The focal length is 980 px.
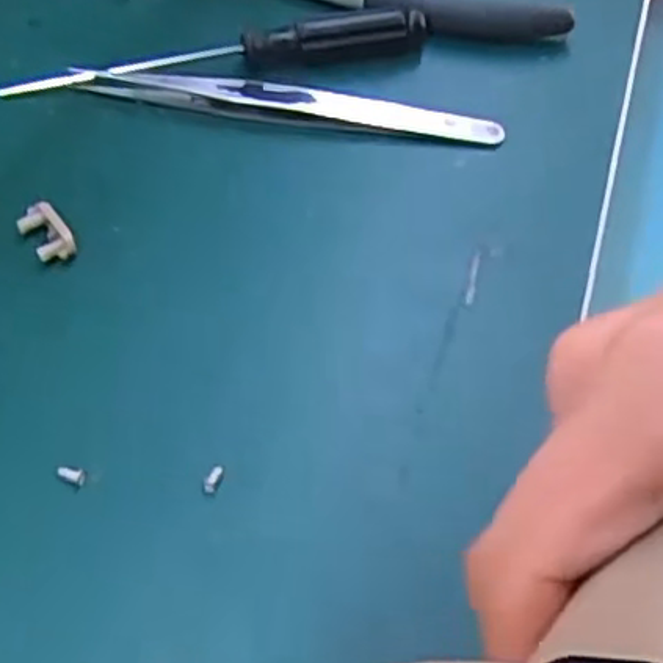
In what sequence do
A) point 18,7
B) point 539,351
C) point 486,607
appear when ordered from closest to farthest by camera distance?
point 486,607 < point 539,351 < point 18,7

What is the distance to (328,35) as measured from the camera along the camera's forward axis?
0.985ft

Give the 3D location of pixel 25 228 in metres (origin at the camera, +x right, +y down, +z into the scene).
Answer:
(-0.080, -0.027, 0.256)

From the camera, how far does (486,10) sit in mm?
312

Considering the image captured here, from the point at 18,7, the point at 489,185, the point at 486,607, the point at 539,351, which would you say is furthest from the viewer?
the point at 18,7

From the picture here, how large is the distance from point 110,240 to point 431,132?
10.0 centimetres

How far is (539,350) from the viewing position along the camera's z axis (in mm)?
245

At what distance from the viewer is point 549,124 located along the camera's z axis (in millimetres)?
297

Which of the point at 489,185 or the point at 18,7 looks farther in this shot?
the point at 18,7

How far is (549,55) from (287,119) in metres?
0.099

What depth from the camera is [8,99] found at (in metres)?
0.290

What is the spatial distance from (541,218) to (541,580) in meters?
0.143

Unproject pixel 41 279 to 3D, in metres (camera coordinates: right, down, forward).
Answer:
(-0.074, -0.013, 0.249)

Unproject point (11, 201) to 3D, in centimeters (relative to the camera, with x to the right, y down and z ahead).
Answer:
(-8.7, -3.6, 26.5)

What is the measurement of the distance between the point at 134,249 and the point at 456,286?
0.282 ft

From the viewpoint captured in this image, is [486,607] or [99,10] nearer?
[486,607]

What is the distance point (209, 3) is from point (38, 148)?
84 mm

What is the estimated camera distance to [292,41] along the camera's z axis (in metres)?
0.301

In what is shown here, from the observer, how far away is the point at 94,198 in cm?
26.7

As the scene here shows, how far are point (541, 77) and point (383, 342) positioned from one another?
12.8 centimetres

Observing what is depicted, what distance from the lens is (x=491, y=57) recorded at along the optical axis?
322 mm

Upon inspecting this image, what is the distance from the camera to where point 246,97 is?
286 mm
